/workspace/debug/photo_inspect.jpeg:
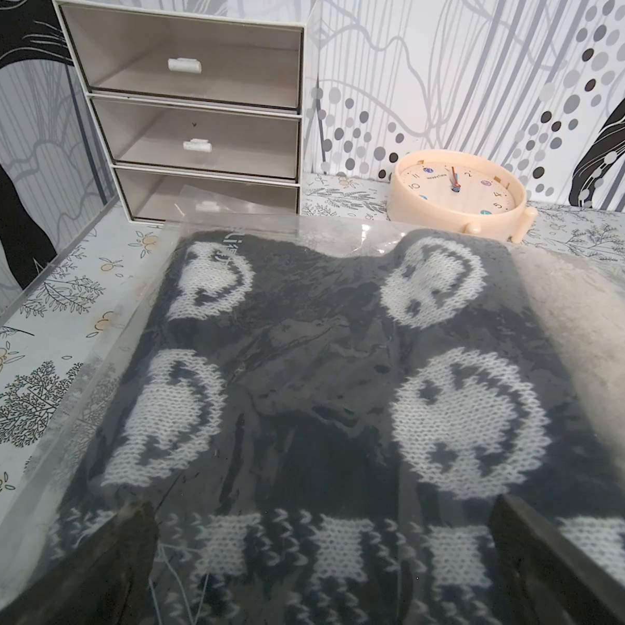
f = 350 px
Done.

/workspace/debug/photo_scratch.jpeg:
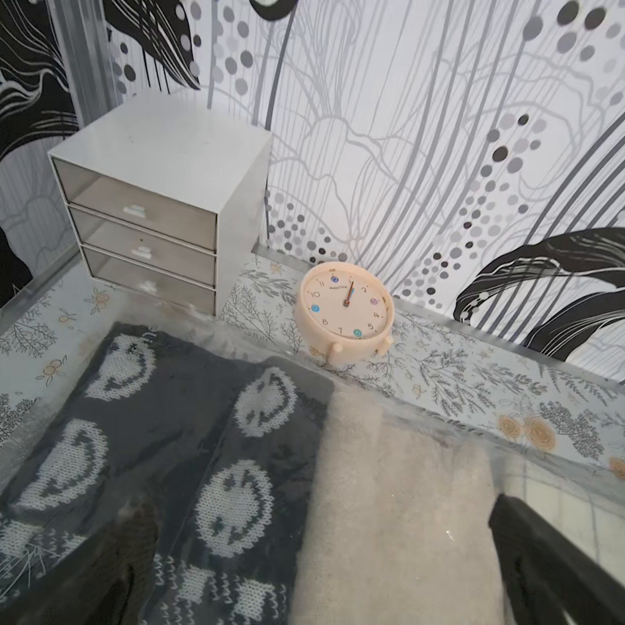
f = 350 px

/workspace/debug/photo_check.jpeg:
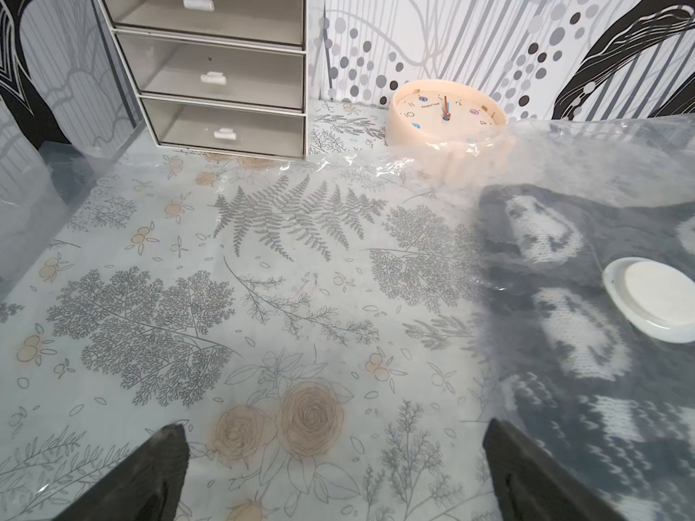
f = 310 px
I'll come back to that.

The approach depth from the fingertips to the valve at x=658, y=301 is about 0.133 m.
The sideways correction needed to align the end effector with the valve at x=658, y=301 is 0.247 m right.
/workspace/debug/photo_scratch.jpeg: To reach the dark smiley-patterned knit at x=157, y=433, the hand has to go left.
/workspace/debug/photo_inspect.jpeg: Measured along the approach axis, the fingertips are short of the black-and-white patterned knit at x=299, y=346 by 0.089 m.
